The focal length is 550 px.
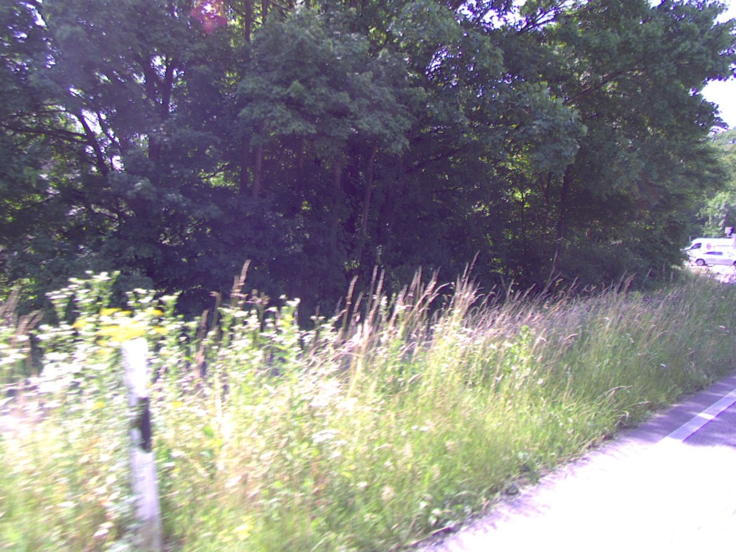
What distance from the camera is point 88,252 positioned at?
27.8 ft

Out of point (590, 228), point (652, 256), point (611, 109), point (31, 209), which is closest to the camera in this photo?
point (31, 209)

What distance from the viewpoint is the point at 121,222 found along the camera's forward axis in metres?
9.68

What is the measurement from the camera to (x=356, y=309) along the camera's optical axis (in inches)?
500

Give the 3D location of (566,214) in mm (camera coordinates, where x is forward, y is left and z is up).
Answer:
(20426, -6912, 2116)

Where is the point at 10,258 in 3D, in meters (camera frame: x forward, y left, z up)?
(8.11, 5.66, 0.25)

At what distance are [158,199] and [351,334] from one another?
4.32 metres

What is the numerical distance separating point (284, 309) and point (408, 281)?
11.8 ft

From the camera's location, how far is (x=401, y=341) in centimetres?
1022

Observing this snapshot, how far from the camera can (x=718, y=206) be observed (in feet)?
263

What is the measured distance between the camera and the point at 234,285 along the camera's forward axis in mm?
10133

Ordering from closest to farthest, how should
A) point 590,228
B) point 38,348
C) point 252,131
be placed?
1. point 38,348
2. point 252,131
3. point 590,228

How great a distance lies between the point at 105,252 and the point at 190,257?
8.22 ft

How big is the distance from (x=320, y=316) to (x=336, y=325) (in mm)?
445

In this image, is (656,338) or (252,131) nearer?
(656,338)

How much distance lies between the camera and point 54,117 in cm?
1355

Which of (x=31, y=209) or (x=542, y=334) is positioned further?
(x=31, y=209)

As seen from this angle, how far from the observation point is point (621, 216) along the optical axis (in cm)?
2033

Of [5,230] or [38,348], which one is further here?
[5,230]

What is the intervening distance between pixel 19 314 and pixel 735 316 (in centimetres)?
1171

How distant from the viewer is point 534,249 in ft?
63.9

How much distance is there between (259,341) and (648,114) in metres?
10.6

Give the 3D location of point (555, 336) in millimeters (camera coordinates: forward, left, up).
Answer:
(6943, -2194, -689)
